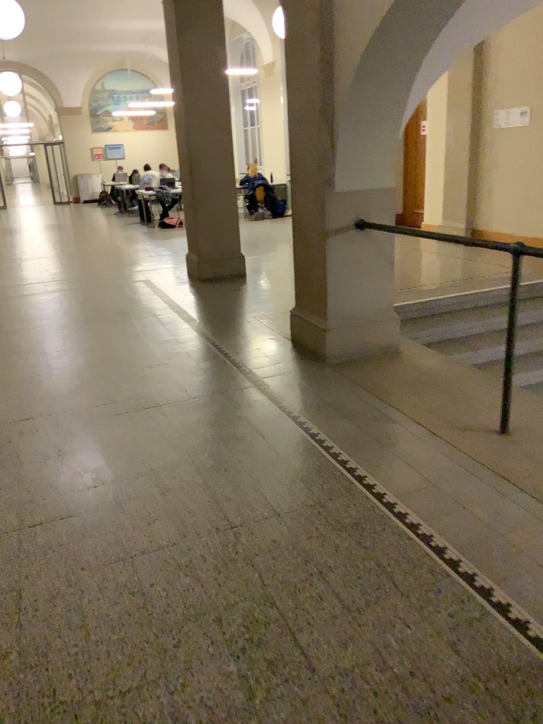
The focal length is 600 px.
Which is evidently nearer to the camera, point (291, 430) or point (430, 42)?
point (291, 430)

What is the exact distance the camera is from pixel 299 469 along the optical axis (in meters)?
2.83

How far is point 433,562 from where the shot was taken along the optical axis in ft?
7.02

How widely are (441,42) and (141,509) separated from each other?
3061mm

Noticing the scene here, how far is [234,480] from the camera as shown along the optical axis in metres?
2.76

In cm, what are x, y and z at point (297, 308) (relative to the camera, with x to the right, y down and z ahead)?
(20, -34, 441)

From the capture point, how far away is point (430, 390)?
360 centimetres

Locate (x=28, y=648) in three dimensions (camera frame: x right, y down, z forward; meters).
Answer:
(-0.75, 0.92, 1.87)

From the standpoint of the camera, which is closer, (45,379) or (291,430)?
(291,430)

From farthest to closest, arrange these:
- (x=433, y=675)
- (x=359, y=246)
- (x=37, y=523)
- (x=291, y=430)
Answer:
(x=359, y=246), (x=291, y=430), (x=37, y=523), (x=433, y=675)

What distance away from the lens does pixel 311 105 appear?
12.5 ft

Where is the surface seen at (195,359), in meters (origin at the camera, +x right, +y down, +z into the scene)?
(-0.56, 0.04, 4.44)

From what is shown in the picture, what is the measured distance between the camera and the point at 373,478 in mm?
2705

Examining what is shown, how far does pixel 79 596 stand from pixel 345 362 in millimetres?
2506

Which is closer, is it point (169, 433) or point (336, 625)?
point (336, 625)

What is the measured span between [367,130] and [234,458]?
220 centimetres

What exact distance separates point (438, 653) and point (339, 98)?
3.09 meters

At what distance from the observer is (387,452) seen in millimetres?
2922

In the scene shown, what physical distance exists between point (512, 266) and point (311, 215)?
1498mm

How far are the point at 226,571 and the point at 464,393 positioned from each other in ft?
6.49

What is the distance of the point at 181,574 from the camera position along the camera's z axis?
2162 millimetres

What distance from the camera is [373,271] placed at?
4137mm

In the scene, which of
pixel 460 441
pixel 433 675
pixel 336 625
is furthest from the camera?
pixel 460 441
